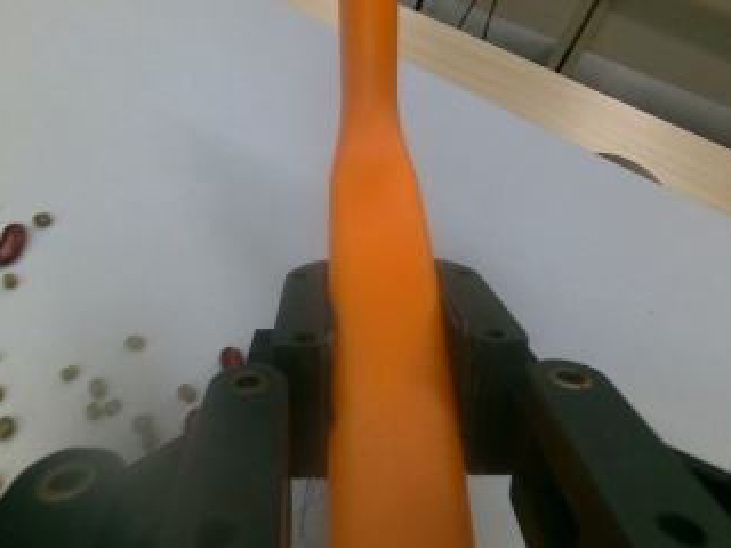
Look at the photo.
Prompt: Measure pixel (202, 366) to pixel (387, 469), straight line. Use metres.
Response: 0.097 m.

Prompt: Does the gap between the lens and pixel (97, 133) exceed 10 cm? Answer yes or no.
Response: Yes.

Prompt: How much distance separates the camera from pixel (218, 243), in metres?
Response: 0.179 m.

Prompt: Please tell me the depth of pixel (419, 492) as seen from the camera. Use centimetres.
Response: 6.8 cm.

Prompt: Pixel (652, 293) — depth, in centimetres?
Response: 20.6 cm.

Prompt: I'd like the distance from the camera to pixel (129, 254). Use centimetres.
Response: 16.9 cm.

